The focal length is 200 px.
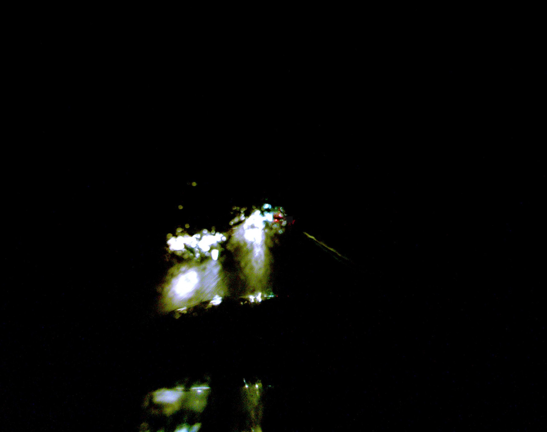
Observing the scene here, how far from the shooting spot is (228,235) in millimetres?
9968

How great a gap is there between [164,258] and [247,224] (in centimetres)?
2206

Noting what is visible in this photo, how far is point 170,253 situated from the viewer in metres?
8.83

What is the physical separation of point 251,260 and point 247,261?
0.65 feet

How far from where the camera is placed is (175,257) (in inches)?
325

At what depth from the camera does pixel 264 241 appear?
12.2 meters

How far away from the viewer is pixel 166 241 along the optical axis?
1182 cm

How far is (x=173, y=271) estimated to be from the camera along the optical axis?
584 cm

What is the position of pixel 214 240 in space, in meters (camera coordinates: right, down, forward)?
(-2.82, 1.16, 9.16)

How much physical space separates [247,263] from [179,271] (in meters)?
2.03

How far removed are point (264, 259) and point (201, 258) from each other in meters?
3.26

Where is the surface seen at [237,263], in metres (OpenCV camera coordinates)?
(-1.29, 1.57, 6.64)

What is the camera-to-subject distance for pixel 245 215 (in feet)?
134

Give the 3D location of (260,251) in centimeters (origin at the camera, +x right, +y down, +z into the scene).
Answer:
(-73, 158, 904)

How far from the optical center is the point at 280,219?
27.1 metres

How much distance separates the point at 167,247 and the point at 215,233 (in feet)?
10.8

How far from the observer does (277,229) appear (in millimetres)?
27095

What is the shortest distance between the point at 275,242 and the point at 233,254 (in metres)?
3.72
